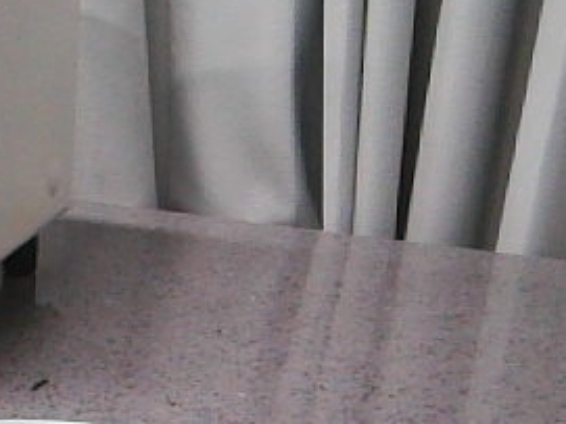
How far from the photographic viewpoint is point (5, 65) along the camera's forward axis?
427mm

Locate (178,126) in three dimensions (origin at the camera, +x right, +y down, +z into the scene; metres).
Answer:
(-0.074, -0.060, 0.722)

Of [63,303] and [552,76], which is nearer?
[63,303]

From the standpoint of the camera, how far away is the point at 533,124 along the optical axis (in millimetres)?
670

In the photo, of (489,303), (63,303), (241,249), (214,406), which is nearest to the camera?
(214,406)

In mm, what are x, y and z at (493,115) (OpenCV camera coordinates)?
(136, -61, 690)

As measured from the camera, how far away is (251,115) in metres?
0.705

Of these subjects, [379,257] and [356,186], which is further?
[356,186]

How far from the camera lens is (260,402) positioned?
1.358 ft

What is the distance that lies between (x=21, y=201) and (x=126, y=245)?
0.138m

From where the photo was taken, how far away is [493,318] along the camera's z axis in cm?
54.5

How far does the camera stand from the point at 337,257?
62.2 cm

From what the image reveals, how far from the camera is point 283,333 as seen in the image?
1.616ft

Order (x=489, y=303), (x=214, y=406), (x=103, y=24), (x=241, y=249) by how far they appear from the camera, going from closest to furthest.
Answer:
1. (x=214, y=406)
2. (x=489, y=303)
3. (x=241, y=249)
4. (x=103, y=24)

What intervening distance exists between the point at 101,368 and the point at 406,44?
333 mm

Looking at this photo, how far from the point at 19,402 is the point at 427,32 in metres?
0.405

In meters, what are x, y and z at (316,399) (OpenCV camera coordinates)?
(0.014, 0.078, 0.423)

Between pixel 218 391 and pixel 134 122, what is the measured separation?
310mm

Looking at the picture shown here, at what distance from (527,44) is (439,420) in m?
0.338

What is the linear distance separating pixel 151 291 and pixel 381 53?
9.19 inches

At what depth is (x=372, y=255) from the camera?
0.634 meters

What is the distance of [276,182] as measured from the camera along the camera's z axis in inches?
28.09
